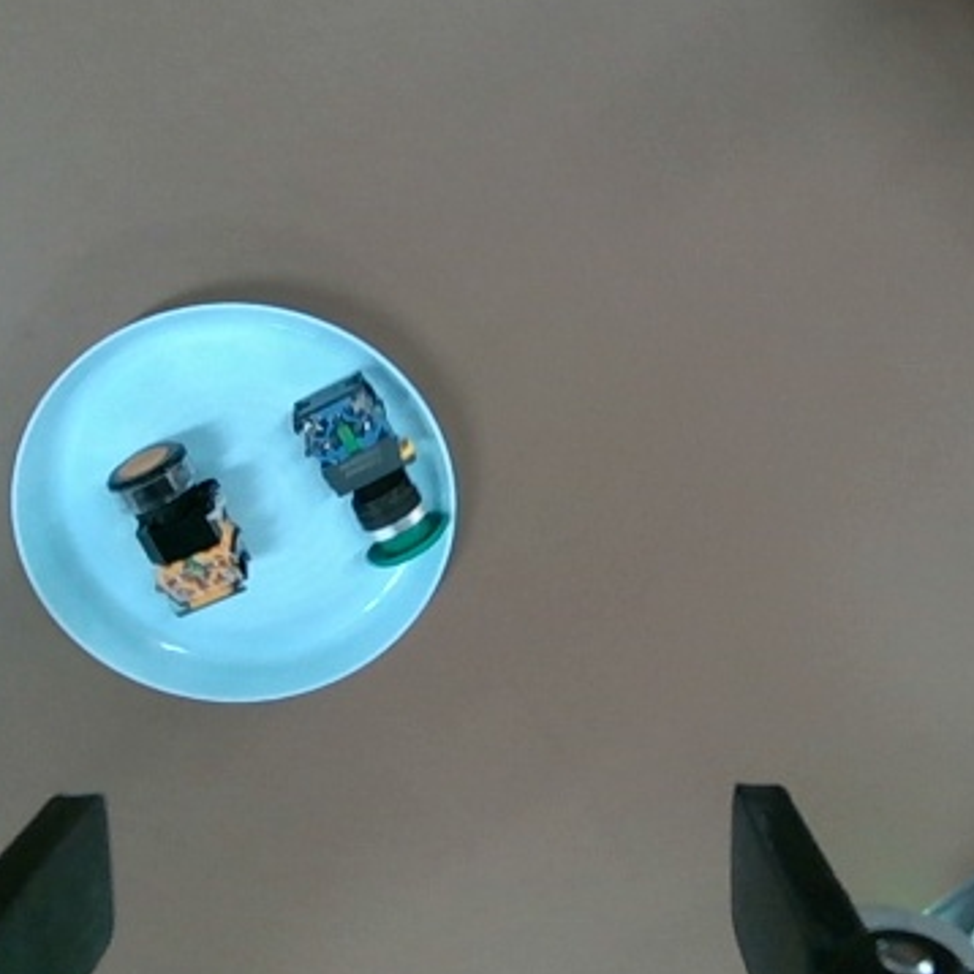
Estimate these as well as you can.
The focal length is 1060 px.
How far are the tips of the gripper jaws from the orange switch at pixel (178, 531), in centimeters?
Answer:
29.4cm
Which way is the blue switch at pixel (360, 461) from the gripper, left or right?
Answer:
Left
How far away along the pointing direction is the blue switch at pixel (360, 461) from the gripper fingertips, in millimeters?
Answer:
274mm
